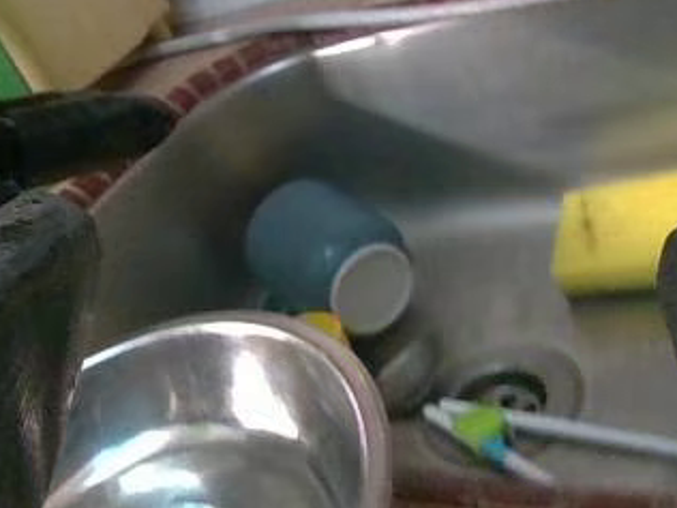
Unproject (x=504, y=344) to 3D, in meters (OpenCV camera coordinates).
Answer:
(0.092, 0.049, 0.487)

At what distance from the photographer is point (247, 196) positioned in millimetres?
566

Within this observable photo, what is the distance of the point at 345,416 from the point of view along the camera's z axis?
197mm

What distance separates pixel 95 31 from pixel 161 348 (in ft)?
1.274

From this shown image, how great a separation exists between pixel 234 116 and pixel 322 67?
2.58 inches

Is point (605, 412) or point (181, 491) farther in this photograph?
point (605, 412)

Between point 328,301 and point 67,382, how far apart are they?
40.1 centimetres

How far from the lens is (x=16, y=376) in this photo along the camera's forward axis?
0.075 meters

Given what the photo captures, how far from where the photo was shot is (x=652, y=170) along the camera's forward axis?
492 mm

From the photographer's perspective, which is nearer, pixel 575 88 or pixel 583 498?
pixel 583 498

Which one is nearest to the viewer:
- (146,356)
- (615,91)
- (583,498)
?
(583,498)

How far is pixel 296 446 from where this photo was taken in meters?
0.224

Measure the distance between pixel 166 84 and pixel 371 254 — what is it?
191 mm

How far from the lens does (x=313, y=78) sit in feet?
1.812

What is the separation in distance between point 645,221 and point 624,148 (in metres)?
0.048

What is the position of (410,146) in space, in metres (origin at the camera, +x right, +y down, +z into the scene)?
(0.046, -0.070, 0.556)

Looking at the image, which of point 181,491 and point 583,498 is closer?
point 583,498

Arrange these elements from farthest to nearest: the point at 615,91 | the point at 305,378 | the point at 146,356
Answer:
1. the point at 615,91
2. the point at 146,356
3. the point at 305,378

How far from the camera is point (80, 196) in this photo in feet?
1.575

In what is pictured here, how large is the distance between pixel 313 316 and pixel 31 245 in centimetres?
37.1

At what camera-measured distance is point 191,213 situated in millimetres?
540

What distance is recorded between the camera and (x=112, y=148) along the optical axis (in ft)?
1.052

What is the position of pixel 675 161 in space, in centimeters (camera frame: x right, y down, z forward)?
(18.7, -5.2, 48.3)
